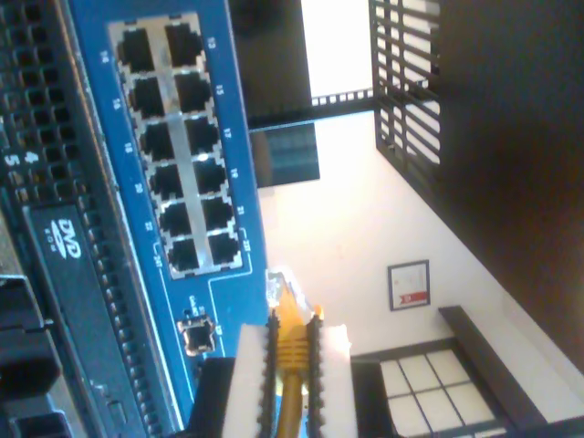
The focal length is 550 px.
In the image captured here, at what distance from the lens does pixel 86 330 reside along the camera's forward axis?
18.8cm

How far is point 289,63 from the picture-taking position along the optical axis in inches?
35.12

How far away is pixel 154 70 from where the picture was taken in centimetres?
16.8

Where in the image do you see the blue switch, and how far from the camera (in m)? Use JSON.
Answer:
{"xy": [227, 274], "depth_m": 0.202}

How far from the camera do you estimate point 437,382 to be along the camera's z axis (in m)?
3.588

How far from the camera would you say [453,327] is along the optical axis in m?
4.052

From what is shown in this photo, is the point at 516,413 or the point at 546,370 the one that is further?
the point at 546,370

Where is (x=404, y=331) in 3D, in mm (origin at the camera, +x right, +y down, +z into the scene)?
(770, 837, 4056)

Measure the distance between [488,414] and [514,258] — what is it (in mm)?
3253

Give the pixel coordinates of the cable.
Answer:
(289,351)

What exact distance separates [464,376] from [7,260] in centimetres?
375.8

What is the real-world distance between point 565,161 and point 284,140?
2866mm

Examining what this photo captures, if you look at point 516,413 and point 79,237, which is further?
point 516,413

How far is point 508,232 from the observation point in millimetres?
342

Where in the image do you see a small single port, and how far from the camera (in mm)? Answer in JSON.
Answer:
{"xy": [196, 336], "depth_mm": 210}

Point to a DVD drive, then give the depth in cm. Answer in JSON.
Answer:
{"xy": [68, 237], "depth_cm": 17.4}

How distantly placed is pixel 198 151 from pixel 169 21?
0.040 metres

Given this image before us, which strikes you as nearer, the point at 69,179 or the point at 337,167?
the point at 69,179

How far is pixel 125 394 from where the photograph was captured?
0.661ft

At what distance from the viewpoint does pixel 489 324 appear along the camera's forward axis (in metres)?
4.160

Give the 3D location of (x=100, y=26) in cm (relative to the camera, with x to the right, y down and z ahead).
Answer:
(-5.6, -5.4, 16.0)
